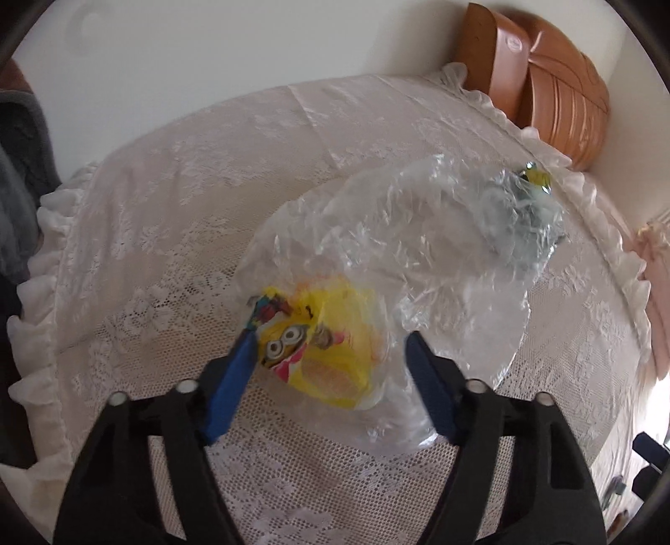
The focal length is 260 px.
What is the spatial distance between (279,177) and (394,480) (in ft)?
0.738

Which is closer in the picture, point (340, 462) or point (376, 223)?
point (340, 462)

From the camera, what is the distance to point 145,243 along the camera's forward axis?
0.166 metres

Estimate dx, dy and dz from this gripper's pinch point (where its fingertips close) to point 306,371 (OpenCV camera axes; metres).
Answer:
(-0.010, 0.006, -0.028)

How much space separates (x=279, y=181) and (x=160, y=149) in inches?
7.21

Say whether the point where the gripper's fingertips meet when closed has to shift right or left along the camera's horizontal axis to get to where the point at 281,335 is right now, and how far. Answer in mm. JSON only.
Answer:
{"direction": "left", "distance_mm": 21}

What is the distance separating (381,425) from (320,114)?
296 millimetres

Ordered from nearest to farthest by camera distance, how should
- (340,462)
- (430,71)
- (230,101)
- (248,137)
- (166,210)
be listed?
1. (340,462)
2. (166,210)
3. (248,137)
4. (230,101)
5. (430,71)

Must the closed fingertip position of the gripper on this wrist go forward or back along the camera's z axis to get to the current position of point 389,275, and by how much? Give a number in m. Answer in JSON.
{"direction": "forward", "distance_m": 0.022}

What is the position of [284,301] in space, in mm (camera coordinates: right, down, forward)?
(-21, 12, 115)

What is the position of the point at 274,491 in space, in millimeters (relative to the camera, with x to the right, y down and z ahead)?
(-30, 115, 99)

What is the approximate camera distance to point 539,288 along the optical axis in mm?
159

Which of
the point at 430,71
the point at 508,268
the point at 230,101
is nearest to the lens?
the point at 508,268

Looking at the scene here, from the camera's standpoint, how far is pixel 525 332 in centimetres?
14.3

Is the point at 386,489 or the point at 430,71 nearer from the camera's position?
the point at 386,489

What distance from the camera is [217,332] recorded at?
13.9 centimetres

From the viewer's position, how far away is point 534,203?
14.6 centimetres

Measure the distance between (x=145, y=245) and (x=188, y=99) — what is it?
0.822 feet

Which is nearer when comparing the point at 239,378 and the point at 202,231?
the point at 239,378

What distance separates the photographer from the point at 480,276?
16.2cm

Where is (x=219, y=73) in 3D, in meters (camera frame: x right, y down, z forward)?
(-0.155, -0.276, 0.254)

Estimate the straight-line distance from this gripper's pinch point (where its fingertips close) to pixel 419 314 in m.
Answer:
0.056

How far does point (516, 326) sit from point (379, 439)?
0.120 metres

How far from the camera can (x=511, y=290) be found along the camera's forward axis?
0.158m

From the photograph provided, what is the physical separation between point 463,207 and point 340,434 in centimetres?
17.6

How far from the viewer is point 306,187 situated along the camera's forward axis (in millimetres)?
192

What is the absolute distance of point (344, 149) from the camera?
218 mm
